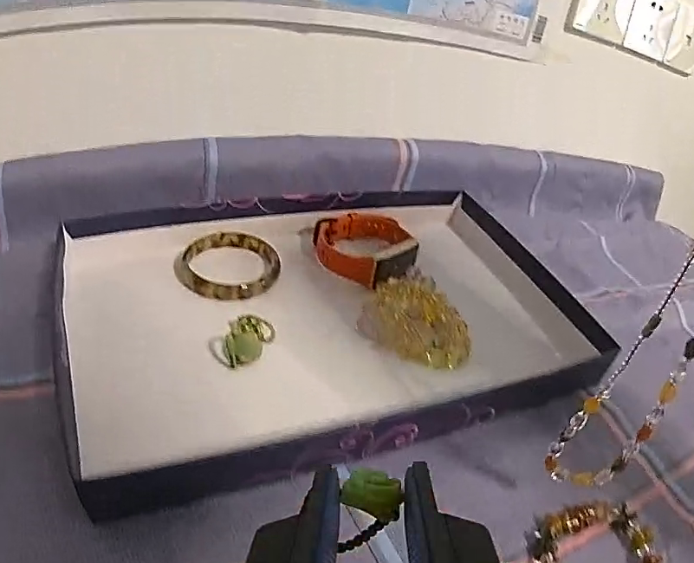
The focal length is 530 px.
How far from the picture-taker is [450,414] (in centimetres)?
24.0

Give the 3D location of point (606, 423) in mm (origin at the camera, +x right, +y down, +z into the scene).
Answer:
(153, 81, 279)

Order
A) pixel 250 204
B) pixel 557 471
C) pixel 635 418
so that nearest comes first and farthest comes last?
pixel 557 471 → pixel 635 418 → pixel 250 204

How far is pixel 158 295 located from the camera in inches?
11.67

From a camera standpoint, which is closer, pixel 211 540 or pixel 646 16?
pixel 211 540

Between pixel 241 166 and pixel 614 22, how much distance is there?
1.359 feet

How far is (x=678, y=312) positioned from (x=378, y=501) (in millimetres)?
400

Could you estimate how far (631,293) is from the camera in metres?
0.407

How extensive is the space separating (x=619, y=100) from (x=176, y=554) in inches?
24.34

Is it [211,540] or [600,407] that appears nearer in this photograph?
[211,540]

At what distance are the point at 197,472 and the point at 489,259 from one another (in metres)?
0.275

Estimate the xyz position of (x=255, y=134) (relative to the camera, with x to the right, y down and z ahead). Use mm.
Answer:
(-73, -118, 411)

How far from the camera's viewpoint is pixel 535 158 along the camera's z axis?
1.719 feet

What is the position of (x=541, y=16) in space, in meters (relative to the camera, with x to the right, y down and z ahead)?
(0.181, -0.259, 0.443)

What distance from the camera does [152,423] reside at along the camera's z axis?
22.7 cm

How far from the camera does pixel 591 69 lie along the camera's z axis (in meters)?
0.503

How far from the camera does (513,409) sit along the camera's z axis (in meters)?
0.267

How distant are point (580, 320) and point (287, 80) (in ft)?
0.909

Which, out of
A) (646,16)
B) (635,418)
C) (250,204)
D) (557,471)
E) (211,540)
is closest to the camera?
(211,540)

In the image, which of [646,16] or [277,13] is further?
[646,16]

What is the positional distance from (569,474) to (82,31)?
0.409 m

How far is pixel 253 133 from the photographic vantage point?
1.342ft

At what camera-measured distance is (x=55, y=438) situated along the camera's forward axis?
208 millimetres
